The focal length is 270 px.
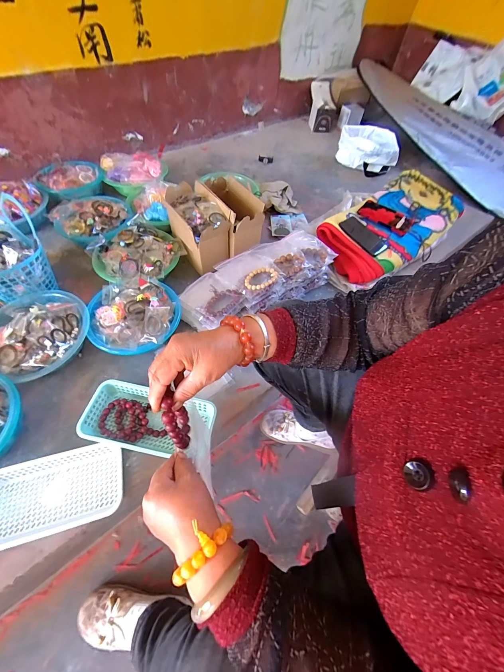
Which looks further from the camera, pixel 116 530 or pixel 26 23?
pixel 26 23

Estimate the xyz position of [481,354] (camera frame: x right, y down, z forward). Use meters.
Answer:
(0.177, 0.014, 0.206)

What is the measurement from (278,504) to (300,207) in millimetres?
1038

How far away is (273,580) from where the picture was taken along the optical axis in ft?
0.805

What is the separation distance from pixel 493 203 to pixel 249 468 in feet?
5.130

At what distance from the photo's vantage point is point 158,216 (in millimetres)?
892

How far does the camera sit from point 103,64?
987 millimetres

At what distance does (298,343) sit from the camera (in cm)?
34.9

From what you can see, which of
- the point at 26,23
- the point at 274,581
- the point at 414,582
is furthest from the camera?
the point at 26,23

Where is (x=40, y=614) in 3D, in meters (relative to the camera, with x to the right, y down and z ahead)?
(-0.443, 0.584, 0.562)

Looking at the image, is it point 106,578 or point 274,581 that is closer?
point 274,581

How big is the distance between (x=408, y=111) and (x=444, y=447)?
1.744 m

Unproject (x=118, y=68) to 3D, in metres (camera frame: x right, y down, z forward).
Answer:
(-0.508, -1.017, 1.017)

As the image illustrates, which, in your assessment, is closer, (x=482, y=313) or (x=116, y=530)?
(x=482, y=313)

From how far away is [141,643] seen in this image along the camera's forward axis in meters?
0.432

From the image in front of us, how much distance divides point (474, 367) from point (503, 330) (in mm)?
34

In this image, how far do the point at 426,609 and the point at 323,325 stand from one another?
10.56 inches

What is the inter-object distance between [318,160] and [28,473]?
1604 millimetres

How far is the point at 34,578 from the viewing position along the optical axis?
0.484 meters

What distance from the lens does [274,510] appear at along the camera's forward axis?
69.2 centimetres

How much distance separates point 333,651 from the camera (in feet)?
0.728

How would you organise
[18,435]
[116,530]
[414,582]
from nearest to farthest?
[414,582] < [18,435] < [116,530]

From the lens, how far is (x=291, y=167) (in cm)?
129.8
